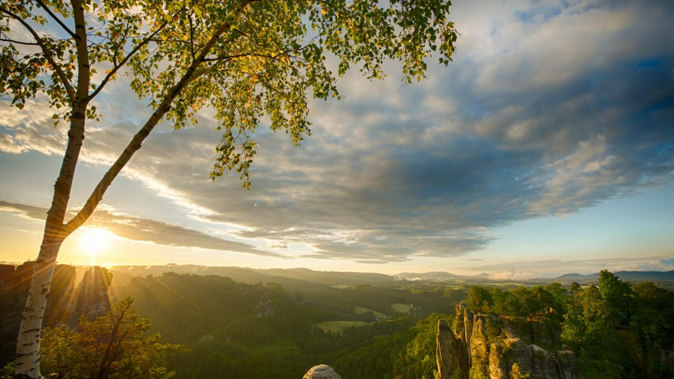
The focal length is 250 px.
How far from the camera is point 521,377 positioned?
70.8ft

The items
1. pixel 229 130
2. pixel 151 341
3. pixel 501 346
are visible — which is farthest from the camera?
pixel 501 346

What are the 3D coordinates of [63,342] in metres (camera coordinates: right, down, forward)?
(-14.89, 8.37, 13.90)

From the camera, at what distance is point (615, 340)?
34.5 metres

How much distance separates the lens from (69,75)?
7543mm

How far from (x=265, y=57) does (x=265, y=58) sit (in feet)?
0.25

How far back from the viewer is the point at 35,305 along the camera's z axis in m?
5.74

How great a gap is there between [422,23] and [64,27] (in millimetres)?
8789

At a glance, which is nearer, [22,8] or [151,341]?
[22,8]

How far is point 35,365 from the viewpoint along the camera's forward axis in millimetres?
5863

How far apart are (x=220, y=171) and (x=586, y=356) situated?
47.7m

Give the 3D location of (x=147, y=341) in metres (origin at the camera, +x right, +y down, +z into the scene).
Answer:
(-9.76, 7.81, 13.10)

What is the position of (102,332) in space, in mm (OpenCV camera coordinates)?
(-11480, 7022, 12469)

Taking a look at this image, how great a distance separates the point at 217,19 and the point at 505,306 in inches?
2524

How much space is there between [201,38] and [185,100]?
2.40 meters

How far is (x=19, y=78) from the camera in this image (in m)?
7.05

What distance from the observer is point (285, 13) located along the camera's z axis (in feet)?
29.2

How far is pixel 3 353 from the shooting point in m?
43.1

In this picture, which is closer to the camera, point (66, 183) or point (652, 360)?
point (66, 183)

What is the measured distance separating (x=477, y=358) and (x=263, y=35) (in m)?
35.7

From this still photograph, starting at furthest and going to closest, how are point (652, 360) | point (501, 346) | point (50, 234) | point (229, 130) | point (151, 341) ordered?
1. point (652, 360)
2. point (501, 346)
3. point (151, 341)
4. point (229, 130)
5. point (50, 234)

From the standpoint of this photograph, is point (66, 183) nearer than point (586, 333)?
Yes

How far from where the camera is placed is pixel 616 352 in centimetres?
3328
